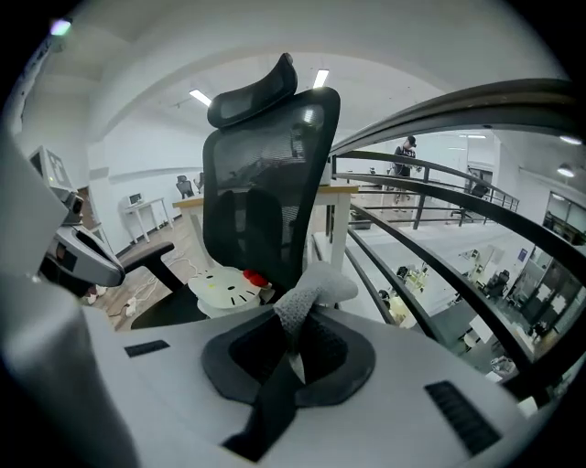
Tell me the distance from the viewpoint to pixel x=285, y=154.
I'd say 28.6 centimetres.
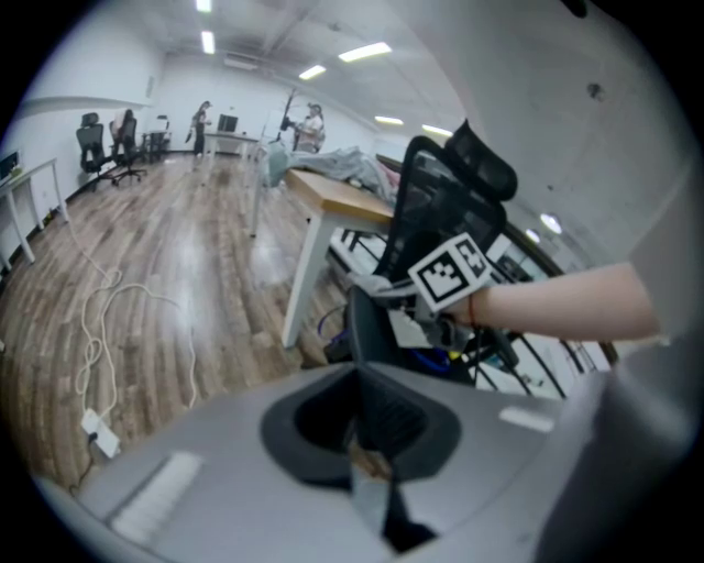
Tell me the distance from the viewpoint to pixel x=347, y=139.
I'd say 415.6 centimetres.
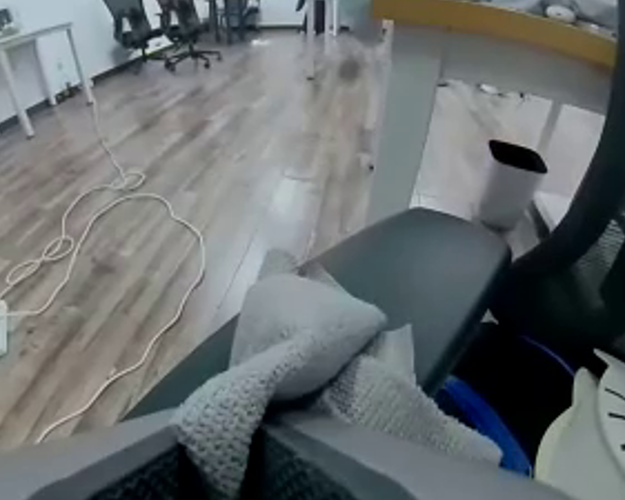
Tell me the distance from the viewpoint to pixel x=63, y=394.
I'd say 65.3 centimetres.
